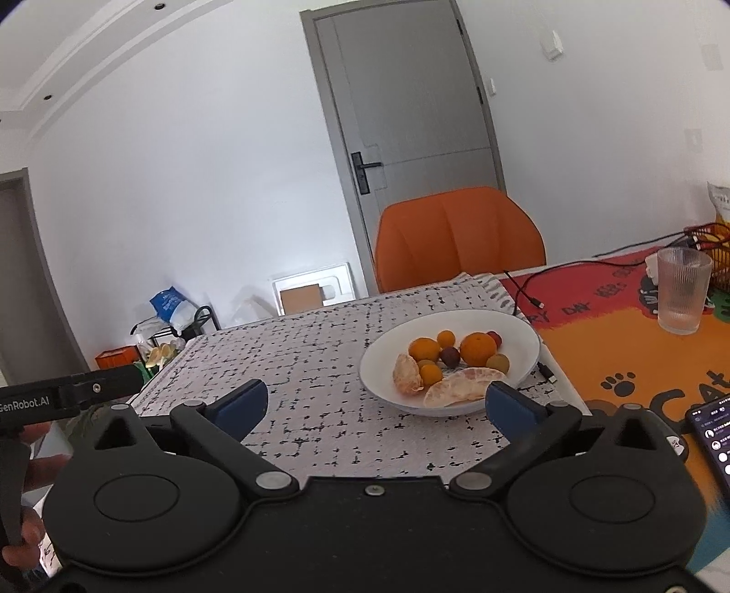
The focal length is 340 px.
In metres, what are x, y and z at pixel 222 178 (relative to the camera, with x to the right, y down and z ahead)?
(-0.875, -0.706, 1.721)

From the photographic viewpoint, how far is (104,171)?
1.650 meters

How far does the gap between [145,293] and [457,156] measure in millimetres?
2166

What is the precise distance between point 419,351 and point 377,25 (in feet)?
6.136

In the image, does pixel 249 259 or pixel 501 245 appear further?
pixel 249 259

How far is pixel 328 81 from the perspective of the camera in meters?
1.533

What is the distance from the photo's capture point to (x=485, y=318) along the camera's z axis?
0.427m

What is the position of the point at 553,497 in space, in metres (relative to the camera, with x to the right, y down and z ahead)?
(0.032, 0.035, 0.047)

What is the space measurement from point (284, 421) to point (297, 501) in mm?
349

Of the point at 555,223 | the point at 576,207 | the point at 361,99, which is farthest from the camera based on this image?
the point at 361,99

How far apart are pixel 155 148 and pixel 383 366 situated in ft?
6.928

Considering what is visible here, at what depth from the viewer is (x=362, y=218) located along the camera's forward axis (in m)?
1.798

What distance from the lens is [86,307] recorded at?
78.46 inches

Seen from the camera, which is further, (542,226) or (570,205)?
(542,226)

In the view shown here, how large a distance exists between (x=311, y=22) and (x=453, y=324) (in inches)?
74.65

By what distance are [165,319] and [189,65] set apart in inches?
61.99

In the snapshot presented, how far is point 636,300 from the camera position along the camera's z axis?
420 millimetres

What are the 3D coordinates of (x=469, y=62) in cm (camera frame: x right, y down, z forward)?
(51.6, -130.8, 147.8)

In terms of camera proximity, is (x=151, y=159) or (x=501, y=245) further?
(x=151, y=159)

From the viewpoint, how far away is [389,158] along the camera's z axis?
168.4 cm

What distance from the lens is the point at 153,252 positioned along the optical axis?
1868 millimetres

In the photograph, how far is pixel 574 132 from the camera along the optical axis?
2.935 ft

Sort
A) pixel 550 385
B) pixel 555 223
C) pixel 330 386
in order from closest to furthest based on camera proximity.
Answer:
pixel 550 385
pixel 330 386
pixel 555 223
